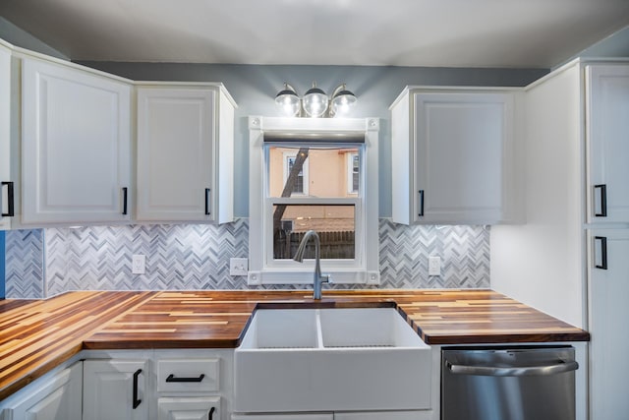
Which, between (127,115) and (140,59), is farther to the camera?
(140,59)

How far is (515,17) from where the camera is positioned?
1.61 meters

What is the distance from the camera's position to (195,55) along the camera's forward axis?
6.56 ft

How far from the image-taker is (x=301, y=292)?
203 centimetres

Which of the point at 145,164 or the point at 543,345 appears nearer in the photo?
the point at 543,345

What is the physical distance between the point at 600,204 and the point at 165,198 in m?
2.06

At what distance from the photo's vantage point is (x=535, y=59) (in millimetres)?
2043

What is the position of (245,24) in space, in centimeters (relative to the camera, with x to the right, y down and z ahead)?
(-36, -97, 167)

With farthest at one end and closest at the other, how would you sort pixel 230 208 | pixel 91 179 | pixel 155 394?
pixel 230 208, pixel 91 179, pixel 155 394

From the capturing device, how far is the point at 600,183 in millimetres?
1371

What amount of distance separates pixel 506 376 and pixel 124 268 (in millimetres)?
2147

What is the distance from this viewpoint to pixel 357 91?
2121 mm

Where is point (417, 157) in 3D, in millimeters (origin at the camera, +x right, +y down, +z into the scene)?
(555, -281, 1731)

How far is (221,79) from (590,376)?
2.49 metres

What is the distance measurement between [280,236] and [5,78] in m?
1.51

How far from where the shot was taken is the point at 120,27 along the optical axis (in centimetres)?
170

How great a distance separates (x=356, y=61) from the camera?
2.06 metres

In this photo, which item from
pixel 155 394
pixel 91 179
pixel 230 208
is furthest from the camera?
pixel 230 208

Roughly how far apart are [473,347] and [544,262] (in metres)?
0.64

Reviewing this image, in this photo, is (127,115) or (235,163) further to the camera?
(235,163)

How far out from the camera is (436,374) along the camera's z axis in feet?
4.42

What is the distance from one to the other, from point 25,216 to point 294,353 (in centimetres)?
130

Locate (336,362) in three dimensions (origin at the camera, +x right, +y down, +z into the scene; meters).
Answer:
(0.09, 0.63, 1.32)
